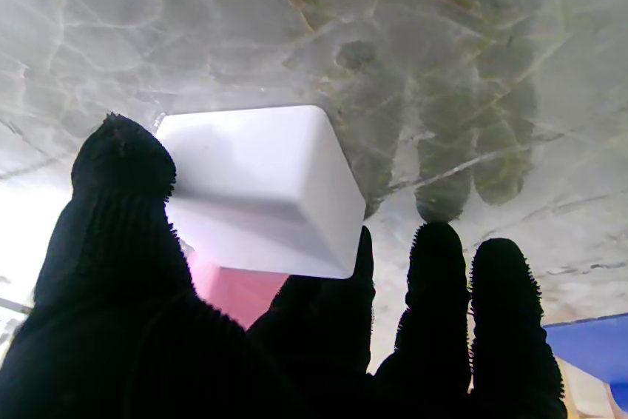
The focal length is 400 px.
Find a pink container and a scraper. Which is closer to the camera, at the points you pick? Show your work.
Pink container: pixel (233, 290), depth ≈ 19.9 cm
Scraper: pixel (262, 187), depth ≈ 9.8 cm
Comparison: 9.8 < 19.9
Closer: scraper
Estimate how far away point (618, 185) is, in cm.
11.3
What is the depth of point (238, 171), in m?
0.100
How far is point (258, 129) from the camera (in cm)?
11.3
